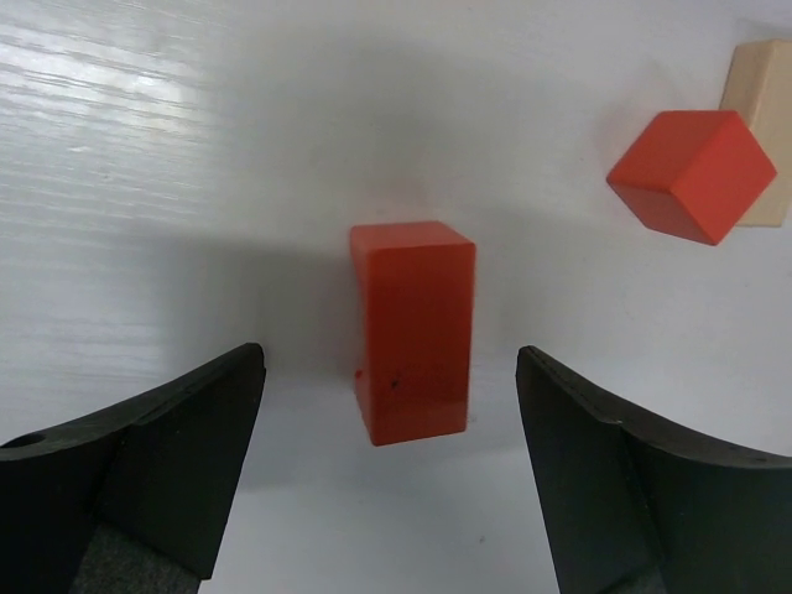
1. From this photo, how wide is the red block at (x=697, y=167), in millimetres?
About 40 millimetres, judging by the image.
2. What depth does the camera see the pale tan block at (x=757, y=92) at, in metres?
I'd estimate 0.16 metres.
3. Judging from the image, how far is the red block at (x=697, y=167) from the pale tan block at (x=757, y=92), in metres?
Close to 0.04 metres.
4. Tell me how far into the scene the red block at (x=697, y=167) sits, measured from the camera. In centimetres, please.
It's 14 centimetres away.
